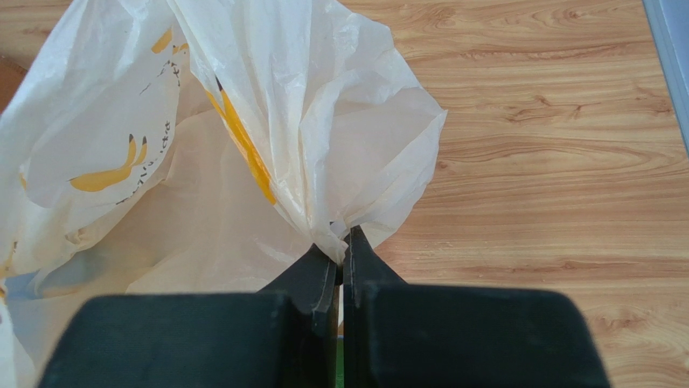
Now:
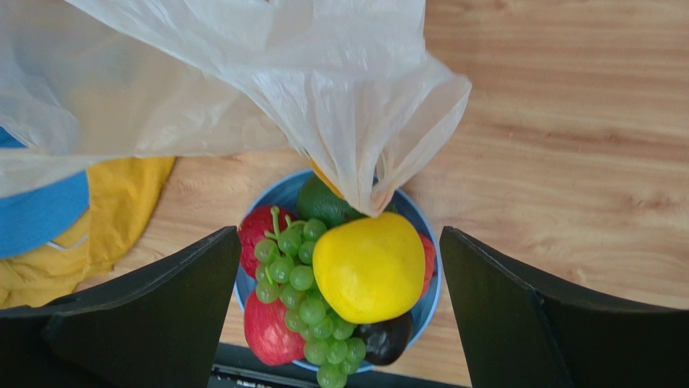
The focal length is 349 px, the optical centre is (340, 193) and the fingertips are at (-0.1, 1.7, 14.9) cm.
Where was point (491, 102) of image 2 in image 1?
[456, 248]
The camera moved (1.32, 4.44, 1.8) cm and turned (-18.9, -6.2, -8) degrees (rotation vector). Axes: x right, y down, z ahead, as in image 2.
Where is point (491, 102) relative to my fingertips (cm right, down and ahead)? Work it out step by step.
Same point in image 1: (456, 248)
Lens distortion: small
Corrected for the turn = (456, 248) rotated by (18.9, 6.2, 8) degrees = (498, 151)
Disparity in y = 151 − 102 = 49 px
Pixels from centre = 151 − 193 = -42 px
Depth = (focal length × move down − pixels from centre × move ahead) ÷ disparity = (349 × 4.44 − (-42) × 1.8) ÷ 49 = (1549.56 − (-75.6)) ÷ 49 = 1625.16 ÷ 49 = 33.2 cm
Right of the camera ≈ 14.6 cm
Down from the camera ≈ -8.7 cm
From the fingertips = (right, down, depth) − fingertips = (14.6, -8.7, 33.2) − (-0.1, 1.7, 14.9) = (14.7, -10.4, 18.3) cm
Between the fingers? no
